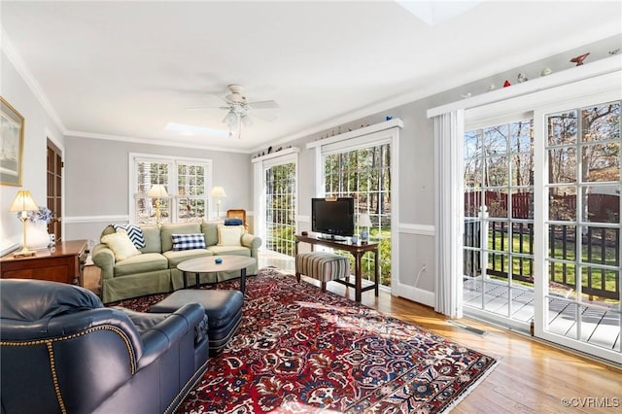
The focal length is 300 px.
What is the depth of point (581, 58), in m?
2.34
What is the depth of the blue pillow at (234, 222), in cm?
534.8
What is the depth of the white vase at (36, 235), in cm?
271.9
